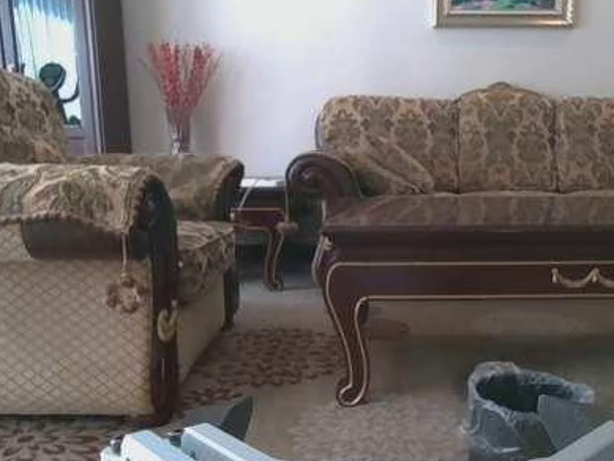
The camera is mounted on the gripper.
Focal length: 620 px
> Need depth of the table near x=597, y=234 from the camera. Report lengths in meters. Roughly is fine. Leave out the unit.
1.53
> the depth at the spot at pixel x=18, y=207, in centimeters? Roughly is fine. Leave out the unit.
135
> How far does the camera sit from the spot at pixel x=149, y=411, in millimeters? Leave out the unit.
1550
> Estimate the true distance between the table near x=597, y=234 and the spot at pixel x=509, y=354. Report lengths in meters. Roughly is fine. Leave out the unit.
0.66
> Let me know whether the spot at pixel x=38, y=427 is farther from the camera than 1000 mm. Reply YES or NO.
YES.
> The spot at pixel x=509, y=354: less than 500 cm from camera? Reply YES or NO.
YES.
